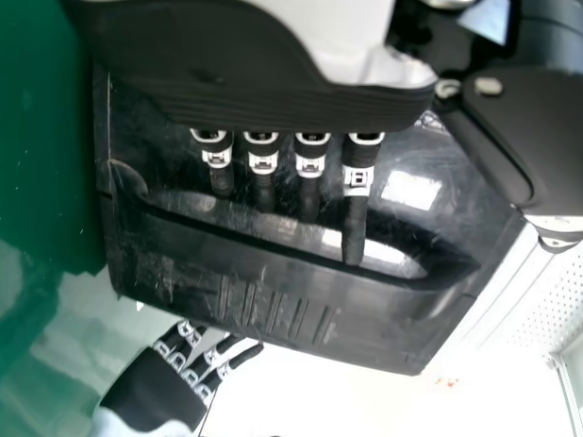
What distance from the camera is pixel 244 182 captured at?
182 millimetres

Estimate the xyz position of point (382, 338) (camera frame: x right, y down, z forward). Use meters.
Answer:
(0.058, 0.077, 0.226)

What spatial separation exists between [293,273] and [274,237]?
0.022m

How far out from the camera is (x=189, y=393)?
0.809ft

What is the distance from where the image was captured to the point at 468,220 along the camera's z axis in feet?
0.558

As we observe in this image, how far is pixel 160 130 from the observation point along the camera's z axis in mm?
176

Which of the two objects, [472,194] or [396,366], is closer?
[472,194]

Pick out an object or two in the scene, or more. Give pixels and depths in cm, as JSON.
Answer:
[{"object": "handle", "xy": [291, 259], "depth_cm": 19.1}]

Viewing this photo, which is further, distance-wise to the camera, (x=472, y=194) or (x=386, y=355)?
(x=386, y=355)

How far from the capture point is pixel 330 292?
198 millimetres

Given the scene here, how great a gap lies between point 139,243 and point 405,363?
19.3 cm

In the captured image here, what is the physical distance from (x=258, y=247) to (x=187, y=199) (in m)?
0.046

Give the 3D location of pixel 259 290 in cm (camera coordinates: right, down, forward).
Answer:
(-1.9, 4.2, 21.6)

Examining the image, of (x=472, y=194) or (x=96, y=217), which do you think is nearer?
(x=472, y=194)

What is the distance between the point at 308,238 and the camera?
0.623ft

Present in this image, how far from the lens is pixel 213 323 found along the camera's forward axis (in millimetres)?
244

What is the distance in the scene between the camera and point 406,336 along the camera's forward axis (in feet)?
0.730

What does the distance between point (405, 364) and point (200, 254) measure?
0.159 meters
